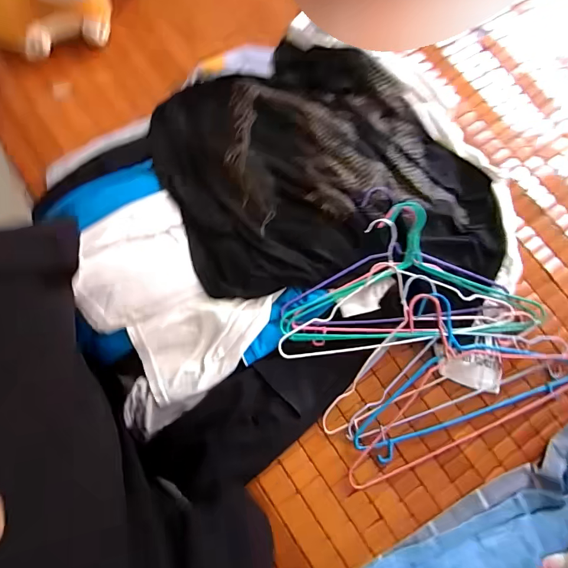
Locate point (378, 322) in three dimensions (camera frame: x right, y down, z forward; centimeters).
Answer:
(15.4, 6.3, 63.4)

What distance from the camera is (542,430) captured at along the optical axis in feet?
1.99

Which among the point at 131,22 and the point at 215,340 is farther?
the point at 131,22

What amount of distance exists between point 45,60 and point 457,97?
800 millimetres

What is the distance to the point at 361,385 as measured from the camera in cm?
63.0

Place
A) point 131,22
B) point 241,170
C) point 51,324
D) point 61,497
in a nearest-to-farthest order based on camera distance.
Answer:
point 61,497 → point 51,324 → point 241,170 → point 131,22

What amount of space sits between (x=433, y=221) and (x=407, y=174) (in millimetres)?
100

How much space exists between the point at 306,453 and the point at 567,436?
40.5cm

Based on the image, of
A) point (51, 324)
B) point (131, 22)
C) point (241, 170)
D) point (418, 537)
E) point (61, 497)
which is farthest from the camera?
point (131, 22)

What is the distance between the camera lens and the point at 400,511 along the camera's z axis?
57.5 cm

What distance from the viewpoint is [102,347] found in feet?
2.00

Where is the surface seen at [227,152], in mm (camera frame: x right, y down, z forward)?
(-99, -232, 685)

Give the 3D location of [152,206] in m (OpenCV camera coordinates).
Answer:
(-0.225, -0.133, 0.667)

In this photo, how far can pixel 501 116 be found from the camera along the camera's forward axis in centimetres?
78.2

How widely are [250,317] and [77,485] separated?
317 mm

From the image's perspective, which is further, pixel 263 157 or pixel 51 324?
pixel 263 157

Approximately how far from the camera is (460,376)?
625 millimetres

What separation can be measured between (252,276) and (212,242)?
0.09 meters

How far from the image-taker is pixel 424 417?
1.990ft

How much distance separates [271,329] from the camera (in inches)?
24.58

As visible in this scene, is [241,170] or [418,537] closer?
[418,537]

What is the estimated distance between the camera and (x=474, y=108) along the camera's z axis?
781mm

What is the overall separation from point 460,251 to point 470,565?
461 millimetres
